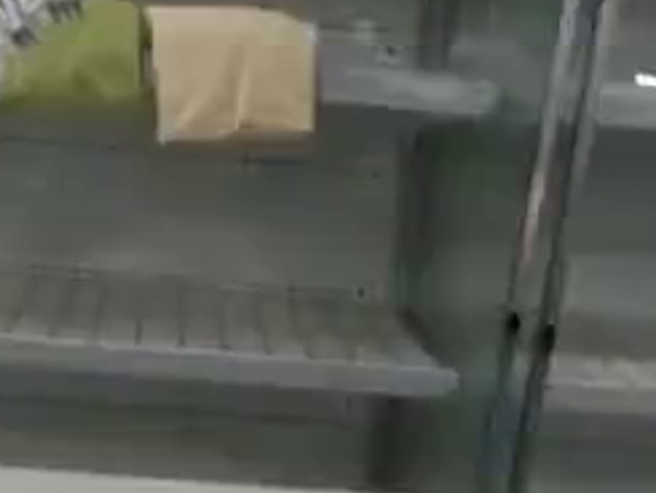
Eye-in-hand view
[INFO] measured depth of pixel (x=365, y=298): 151.3 centimetres.
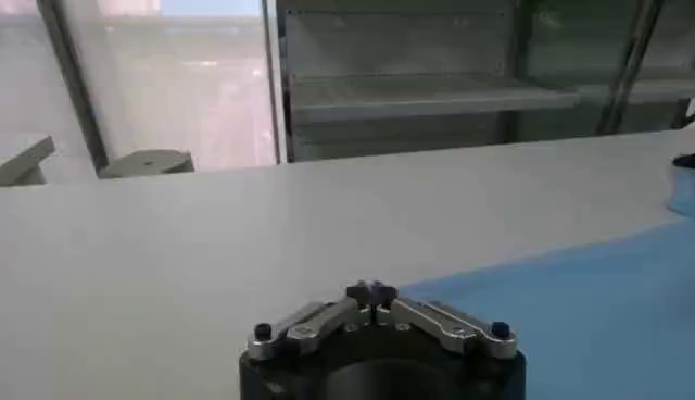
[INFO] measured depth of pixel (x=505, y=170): 41.1 centimetres.
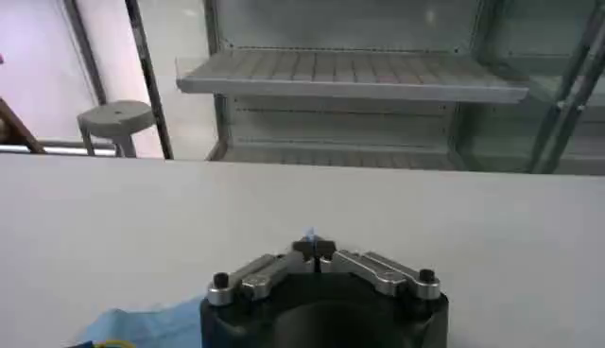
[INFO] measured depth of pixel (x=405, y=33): 105.3 centimetres.
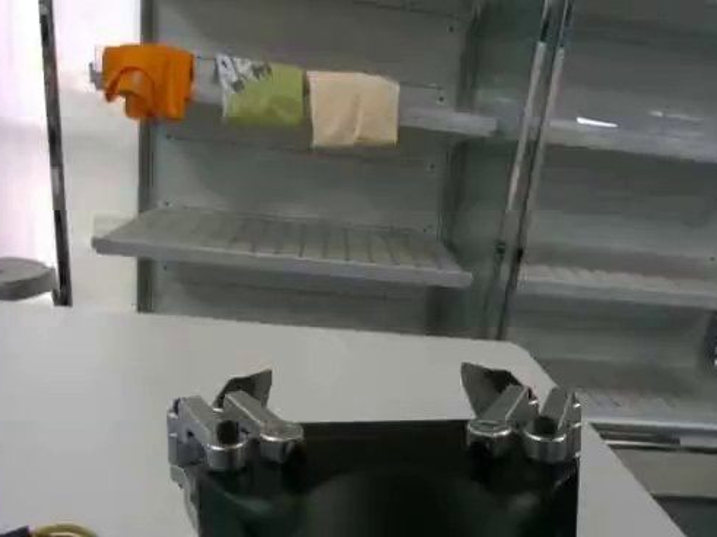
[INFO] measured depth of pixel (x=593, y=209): 148.7 centimetres.
